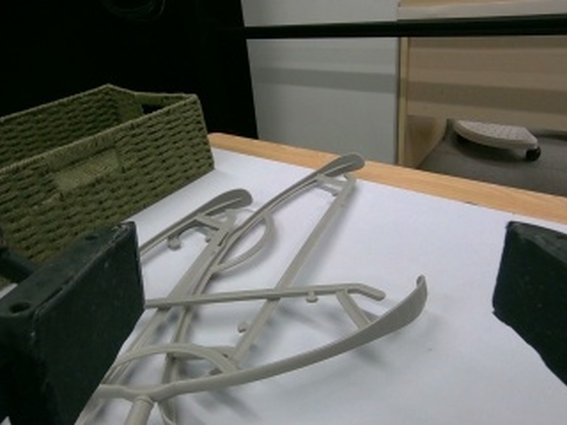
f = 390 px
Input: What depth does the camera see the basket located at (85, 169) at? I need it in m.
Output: Approx. 0.462 m.
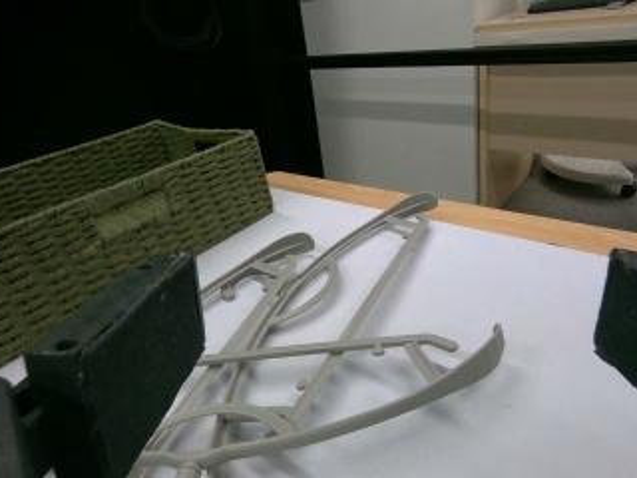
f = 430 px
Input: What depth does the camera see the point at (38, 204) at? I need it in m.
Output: Approx. 0.651 m.
